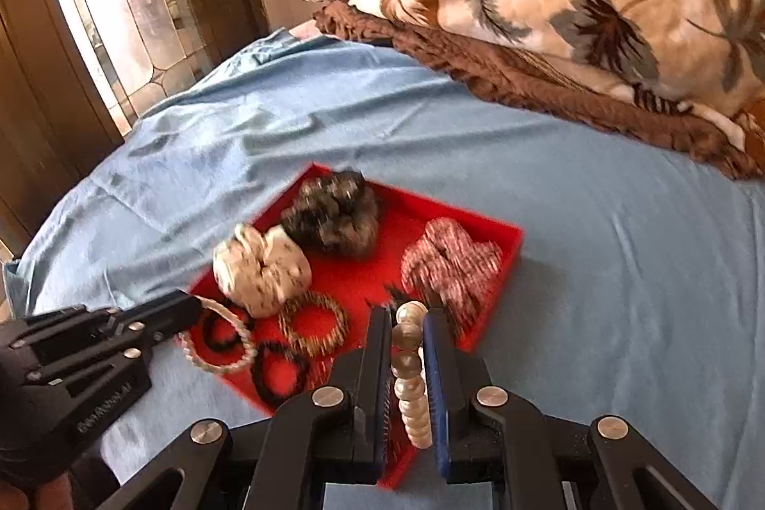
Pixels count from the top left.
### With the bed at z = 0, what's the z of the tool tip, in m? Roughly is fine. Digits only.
0.17

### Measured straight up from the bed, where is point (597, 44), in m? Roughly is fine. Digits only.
0.12

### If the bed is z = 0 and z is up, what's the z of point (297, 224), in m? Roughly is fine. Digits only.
0.04

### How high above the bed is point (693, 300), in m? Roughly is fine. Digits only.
0.00

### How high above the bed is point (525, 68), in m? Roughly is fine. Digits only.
0.05

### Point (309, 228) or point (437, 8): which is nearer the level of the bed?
point (309, 228)

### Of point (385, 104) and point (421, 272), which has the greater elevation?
point (421, 272)

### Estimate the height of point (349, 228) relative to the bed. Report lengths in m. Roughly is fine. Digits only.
0.03

